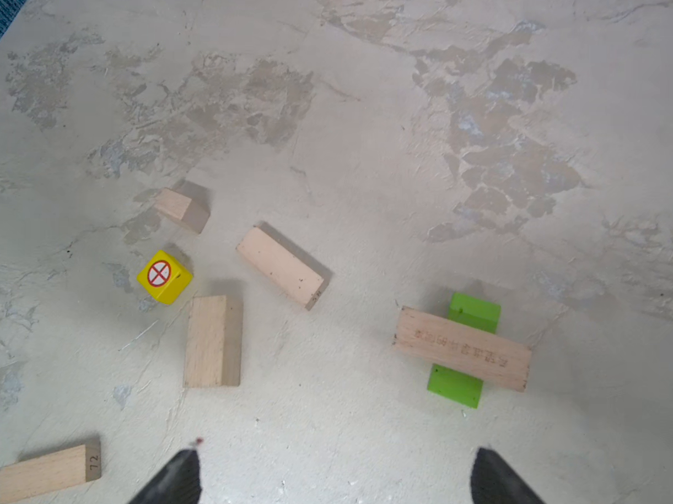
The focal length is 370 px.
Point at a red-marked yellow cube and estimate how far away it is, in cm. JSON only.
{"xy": [163, 277], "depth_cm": 29.5}
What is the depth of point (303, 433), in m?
0.260
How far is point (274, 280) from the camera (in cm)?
28.2
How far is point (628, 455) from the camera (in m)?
0.222
